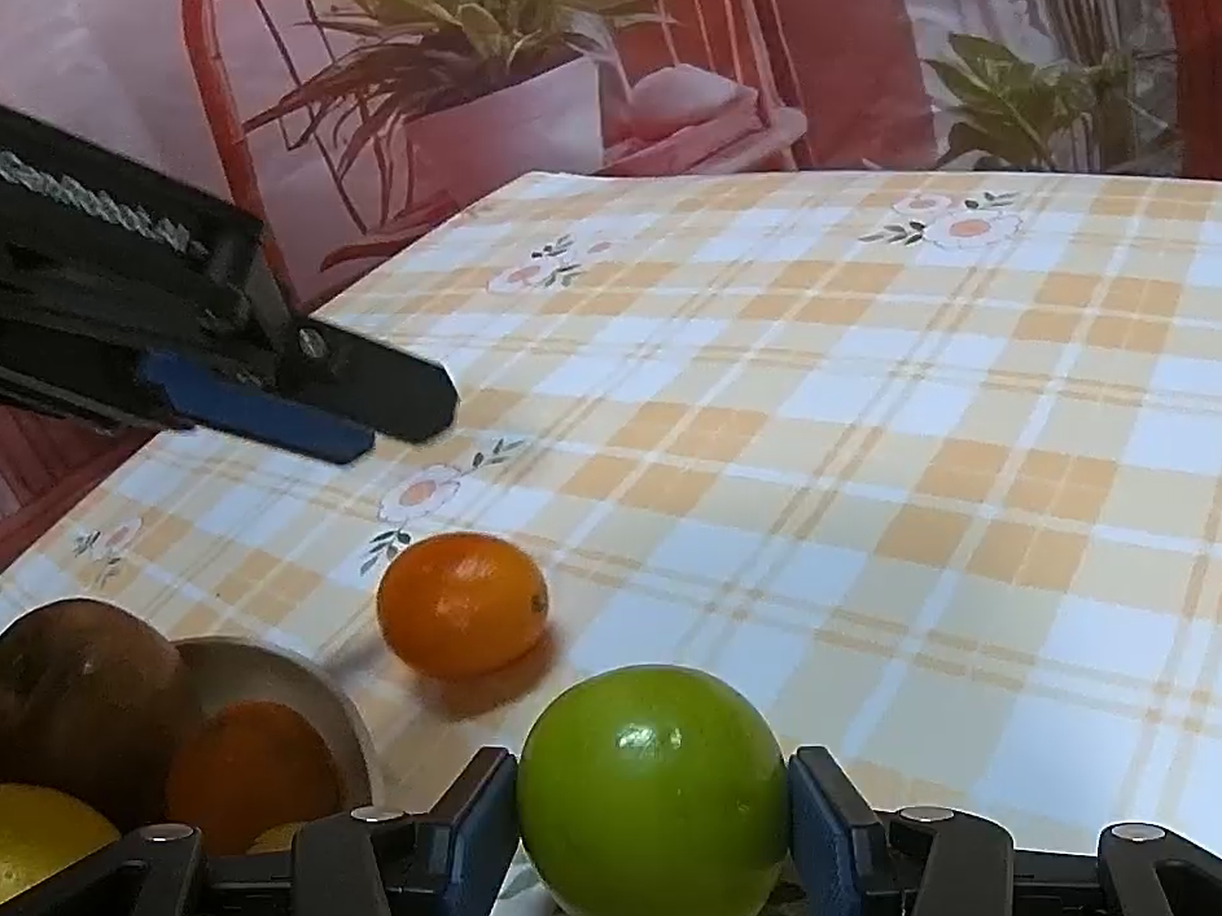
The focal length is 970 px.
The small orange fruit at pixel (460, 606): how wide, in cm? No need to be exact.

The true width of the small orange fruit at pixel (460, 606) is 4 centimeters.

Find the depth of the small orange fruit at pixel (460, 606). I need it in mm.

The small orange fruit at pixel (460, 606) lies at roughly 216 millimeters from the camera.

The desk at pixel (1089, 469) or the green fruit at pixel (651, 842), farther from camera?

Of the pair the desk at pixel (1089, 469) and the green fruit at pixel (651, 842), the one farther out is the desk.

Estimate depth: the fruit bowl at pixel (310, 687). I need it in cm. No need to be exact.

Along the camera's viewing axis, the fruit bowl at pixel (310, 687) is 21 centimeters out.

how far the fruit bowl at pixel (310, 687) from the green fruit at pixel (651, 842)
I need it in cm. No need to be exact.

Measured in 3D, the distance from the fruit bowl at pixel (310, 687) to the green fruit at pixel (651, 842) is 11 centimeters.

